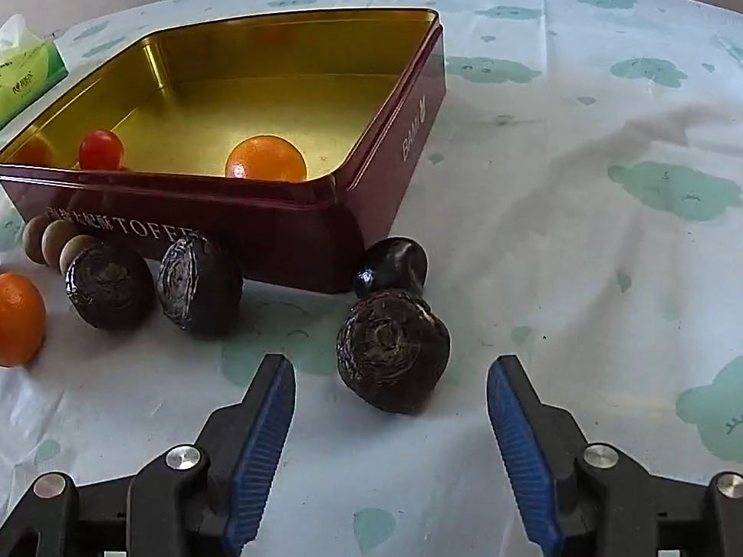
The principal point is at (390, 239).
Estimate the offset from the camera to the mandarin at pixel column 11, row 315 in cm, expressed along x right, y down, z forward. (-15.9, 2.9, 14.9)
